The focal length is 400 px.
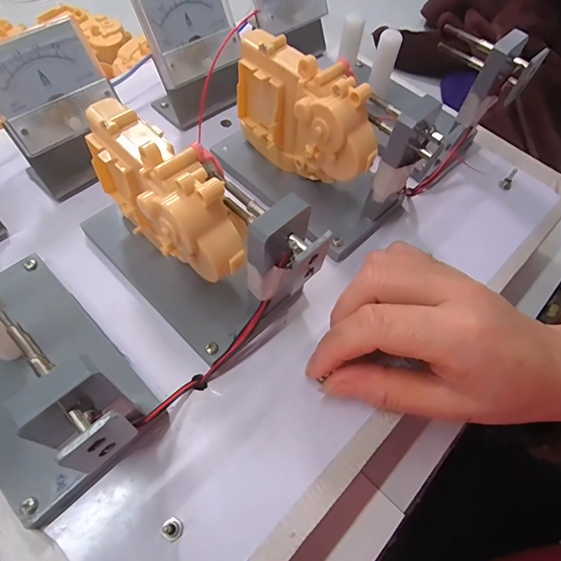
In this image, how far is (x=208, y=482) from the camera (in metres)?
0.19

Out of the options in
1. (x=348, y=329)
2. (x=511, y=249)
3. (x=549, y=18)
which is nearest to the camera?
(x=348, y=329)

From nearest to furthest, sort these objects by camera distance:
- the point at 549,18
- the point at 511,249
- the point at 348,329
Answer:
1. the point at 348,329
2. the point at 511,249
3. the point at 549,18

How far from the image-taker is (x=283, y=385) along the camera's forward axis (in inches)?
8.28

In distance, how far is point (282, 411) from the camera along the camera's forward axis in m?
0.20

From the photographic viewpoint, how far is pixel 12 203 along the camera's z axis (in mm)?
254

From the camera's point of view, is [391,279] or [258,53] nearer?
[391,279]

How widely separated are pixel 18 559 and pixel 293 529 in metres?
0.11

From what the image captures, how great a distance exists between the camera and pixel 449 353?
174mm

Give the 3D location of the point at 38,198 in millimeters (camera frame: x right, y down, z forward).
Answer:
(-154, -53, 258)

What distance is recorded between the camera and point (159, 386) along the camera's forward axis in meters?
0.21

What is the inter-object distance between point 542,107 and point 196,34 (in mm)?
315

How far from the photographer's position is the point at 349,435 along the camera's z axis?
0.20 m

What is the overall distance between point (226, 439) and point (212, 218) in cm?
10.6

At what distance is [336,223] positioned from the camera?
0.847ft

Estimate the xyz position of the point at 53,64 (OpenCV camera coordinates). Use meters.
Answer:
(-0.129, -0.123, 0.231)

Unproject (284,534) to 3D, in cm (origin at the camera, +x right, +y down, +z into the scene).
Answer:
(0.2, 11.1, 17.7)

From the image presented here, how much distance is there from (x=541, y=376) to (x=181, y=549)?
0.578ft

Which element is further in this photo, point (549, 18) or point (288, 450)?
point (549, 18)

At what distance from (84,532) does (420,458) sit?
7.67 inches

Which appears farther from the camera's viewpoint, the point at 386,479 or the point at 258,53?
the point at 386,479

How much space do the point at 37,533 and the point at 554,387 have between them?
0.24 metres

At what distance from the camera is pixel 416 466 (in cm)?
25.9
